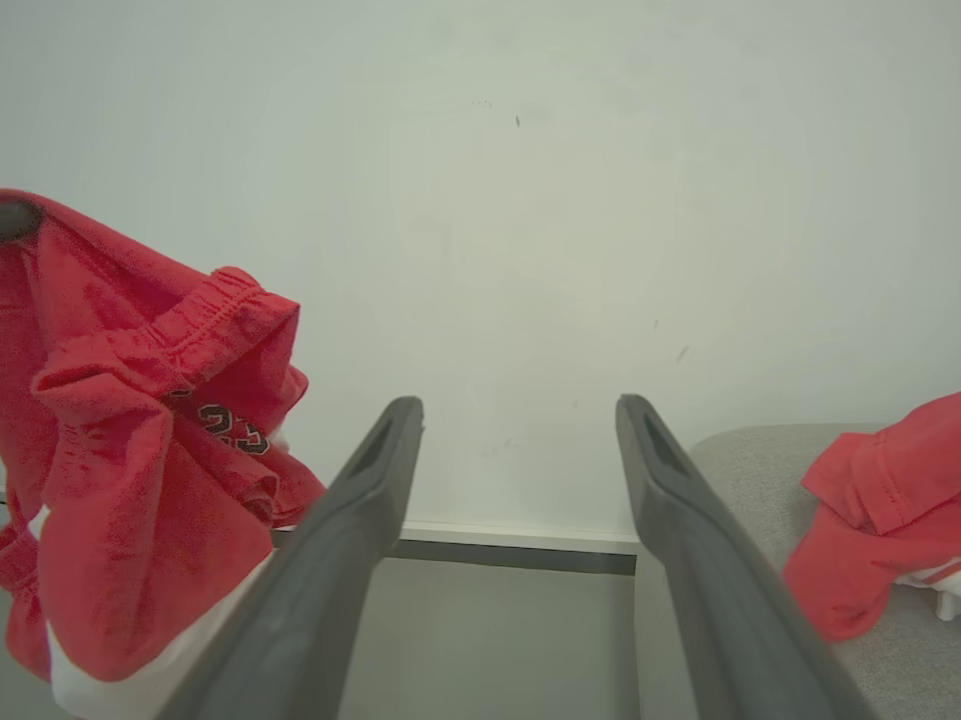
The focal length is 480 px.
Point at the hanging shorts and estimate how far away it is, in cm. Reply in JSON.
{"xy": [115, 430], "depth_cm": 15.8}
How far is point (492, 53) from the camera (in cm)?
44.8
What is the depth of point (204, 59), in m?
0.48
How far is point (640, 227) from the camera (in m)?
0.50
